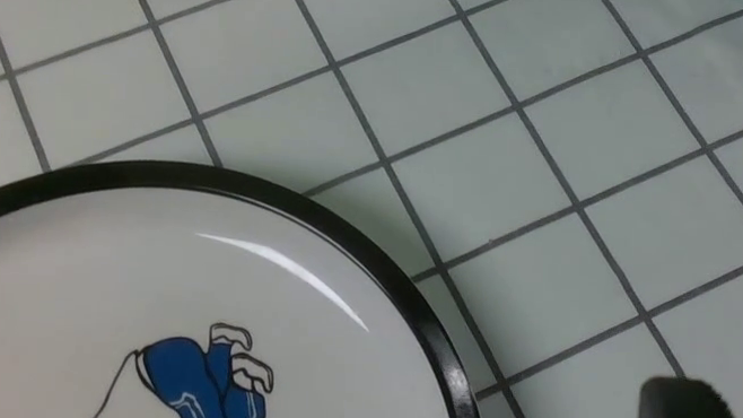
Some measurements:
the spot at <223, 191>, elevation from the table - 2.1 cm.
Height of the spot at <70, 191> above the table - 2.0 cm.
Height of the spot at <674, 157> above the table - 0.0 cm.
